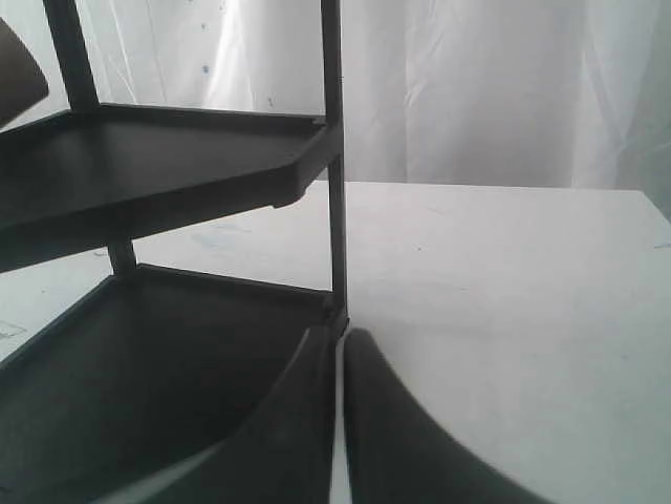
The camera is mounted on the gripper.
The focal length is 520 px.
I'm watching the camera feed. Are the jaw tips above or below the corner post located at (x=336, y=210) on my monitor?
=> Below.
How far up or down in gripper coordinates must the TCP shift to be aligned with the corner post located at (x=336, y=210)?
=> 5.1 cm down.
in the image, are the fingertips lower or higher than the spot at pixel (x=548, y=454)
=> Higher.
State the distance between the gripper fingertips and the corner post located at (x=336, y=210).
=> Around 27.3 cm.
